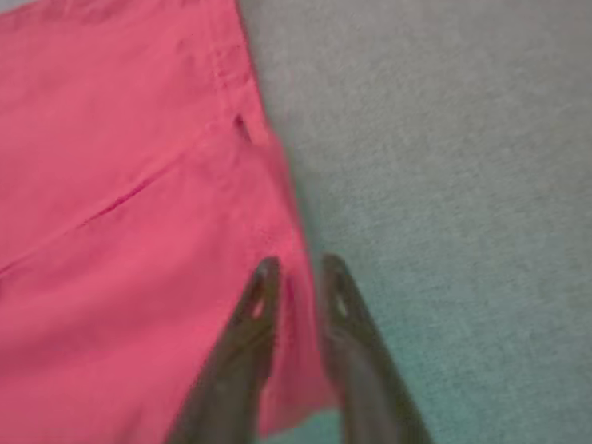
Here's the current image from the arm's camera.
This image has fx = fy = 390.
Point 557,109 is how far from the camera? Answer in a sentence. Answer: The depth of point 557,109 is 16.7 centimeters.
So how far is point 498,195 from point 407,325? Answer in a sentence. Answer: Measured in 3D, the distance from point 498,195 to point 407,325 is 6.4 centimeters.
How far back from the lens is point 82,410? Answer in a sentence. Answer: From the lens, point 82,410 is about 13.5 centimeters away.
